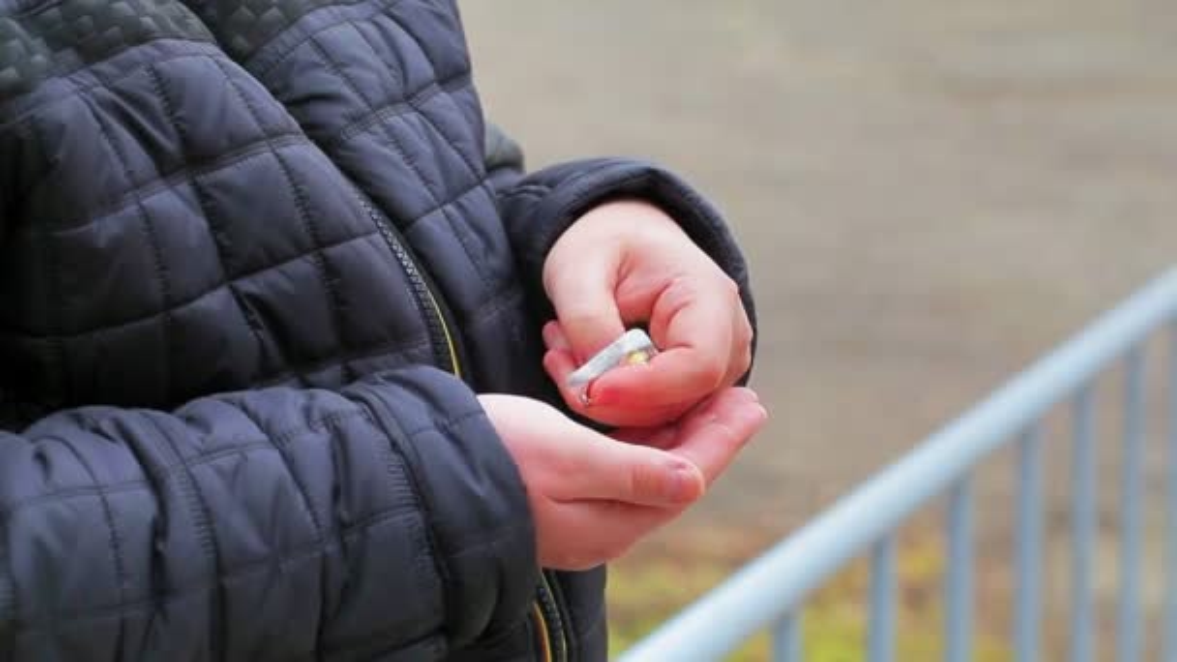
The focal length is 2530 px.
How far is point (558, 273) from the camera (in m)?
1.341
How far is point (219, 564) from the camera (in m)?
1.129
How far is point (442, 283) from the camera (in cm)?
130.8
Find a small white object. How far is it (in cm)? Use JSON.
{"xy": [616, 357], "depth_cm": 126.2}
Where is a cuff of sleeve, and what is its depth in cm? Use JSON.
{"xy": [463, 498], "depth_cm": 117.5}
